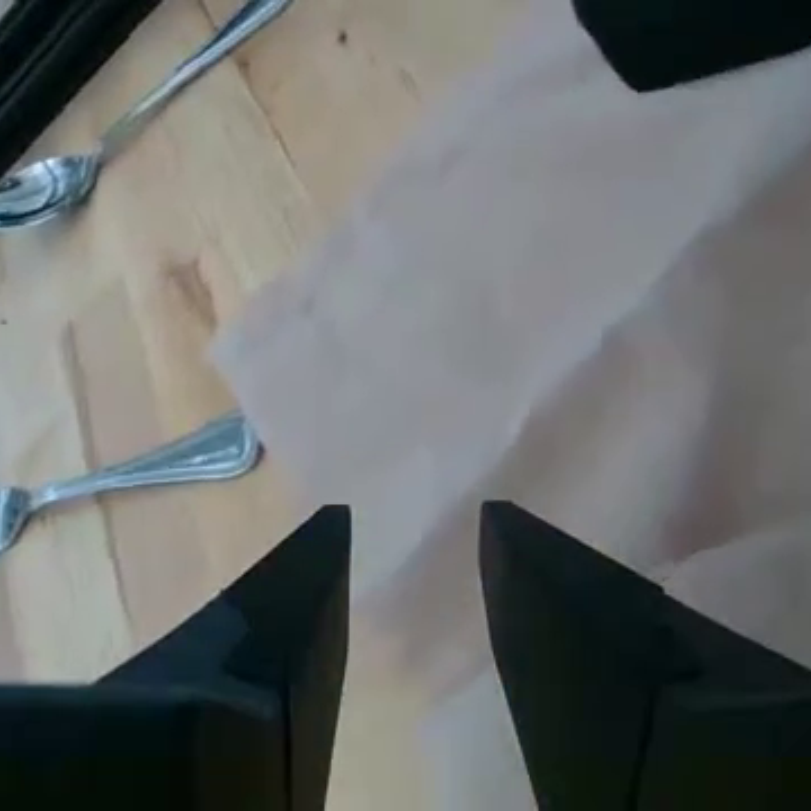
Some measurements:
[INFO] the fork near x=50, y=494 horizontal side vs hand: Left.
[INFO] forward reach from the jaw tips to the fork near x=50, y=494: 6 inches.
